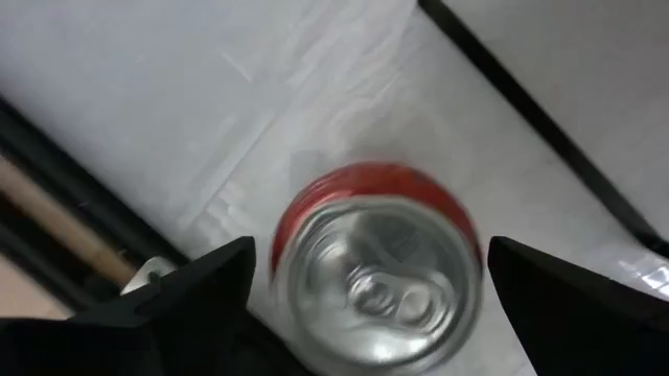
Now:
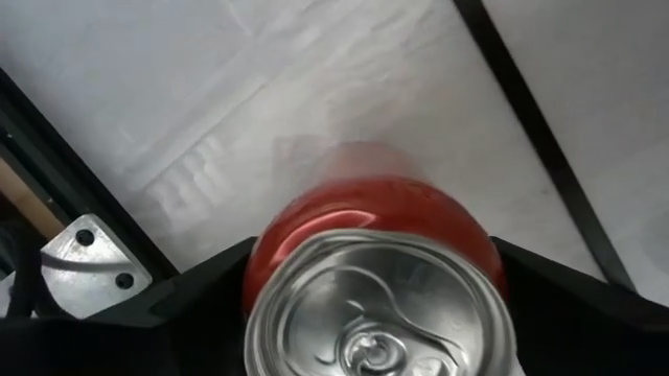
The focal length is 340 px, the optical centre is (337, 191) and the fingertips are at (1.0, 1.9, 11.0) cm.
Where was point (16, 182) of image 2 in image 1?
[91, 243]
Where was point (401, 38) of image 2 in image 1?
[390, 55]
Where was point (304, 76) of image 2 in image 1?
[309, 105]
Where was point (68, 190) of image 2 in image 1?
[135, 241]
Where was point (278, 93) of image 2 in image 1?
[291, 123]
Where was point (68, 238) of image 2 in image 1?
[141, 280]
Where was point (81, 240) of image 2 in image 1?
[152, 280]
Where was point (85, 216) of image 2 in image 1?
[152, 259]
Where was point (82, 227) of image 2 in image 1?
[150, 269]
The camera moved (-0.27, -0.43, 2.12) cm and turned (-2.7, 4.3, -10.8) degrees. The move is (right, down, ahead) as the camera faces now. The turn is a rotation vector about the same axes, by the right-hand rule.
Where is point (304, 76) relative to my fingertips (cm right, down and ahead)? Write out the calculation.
Same point in image 1: (309, 105)
Lens distortion: small
With the camera's turn undone = (309, 105) rotated by (2.7, -4.3, 10.8) degrees = (301, 81)
Shift in y = 81 - 76 = 5 px, too small to triangulate
Estimated depth: about 17.2 cm
Right of the camera = (x - centre x) * depth / focal length = (304 - 337) * 17.2 / 340 = -1.7 cm
Down from the camera = (y - centre y) * depth / focal length = (76 - 191) * 17.2 / 340 = -5.8 cm
From the fingertips = (right, down, depth) - fingertips = (-1.7, -5.8, 17.2) - (1.0, 1.9, 11.0) = (-2.7, -7.7, 6.2) cm
Between the fingers? no
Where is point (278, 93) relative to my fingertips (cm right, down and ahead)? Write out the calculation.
Same point in image 1: (291, 123)
Lens distortion: small
With the camera's turn undone = (291, 123) rotated by (2.7, -4.3, 10.8) degrees = (280, 95)
Shift in x = 280 - 278 = 2 px, too small to triangulate
Estimated depth: about 17.4 cm
Right of the camera = (x - centre x) * depth / focal length = (278 - 337) * 17.4 / 340 = -3.0 cm
Down from the camera = (y - centre y) * depth / focal length = (93 - 191) * 17.4 / 340 = -5.0 cm
From the fingertips = (right, down, depth) - fingertips = (-3.0, -5.0, 17.4) - (1.0, 1.9, 11.0) = (-4.0, -6.9, 6.4) cm
Between the fingers? no
